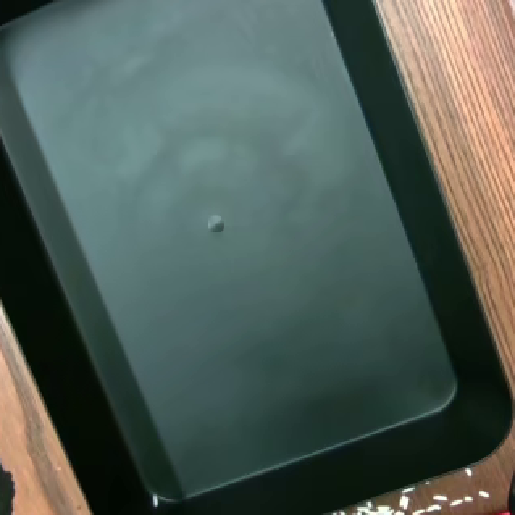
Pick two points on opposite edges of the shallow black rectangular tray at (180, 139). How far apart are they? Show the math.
Actual size ≈ 19.3 cm
Edge pixels: (2, 297), (424, 147)
Size in pixels = √((424 − 2)² + (297 − 147)²) = 448 px
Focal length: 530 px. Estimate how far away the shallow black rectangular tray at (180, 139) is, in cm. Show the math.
Depth = focal length × actual size / size in pixels = 530 × 19.3 / 448 = 22.8 cm
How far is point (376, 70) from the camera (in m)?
0.23
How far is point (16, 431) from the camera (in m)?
0.27
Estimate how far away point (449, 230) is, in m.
0.22
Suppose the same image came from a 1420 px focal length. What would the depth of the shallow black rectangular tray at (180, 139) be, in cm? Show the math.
Depth = focal length × actual size / size in pixels = 1420 × 19.3 / 448 = 61.2 cm
